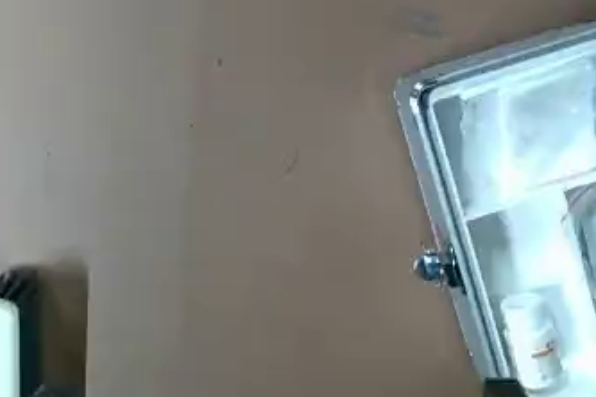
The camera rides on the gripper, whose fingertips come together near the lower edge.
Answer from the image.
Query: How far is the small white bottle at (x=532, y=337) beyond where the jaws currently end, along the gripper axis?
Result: 299 millimeters
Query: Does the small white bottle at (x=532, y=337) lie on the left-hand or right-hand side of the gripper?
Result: right
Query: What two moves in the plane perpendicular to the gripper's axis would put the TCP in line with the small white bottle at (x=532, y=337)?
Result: right 146 millimeters; down 110 millimeters
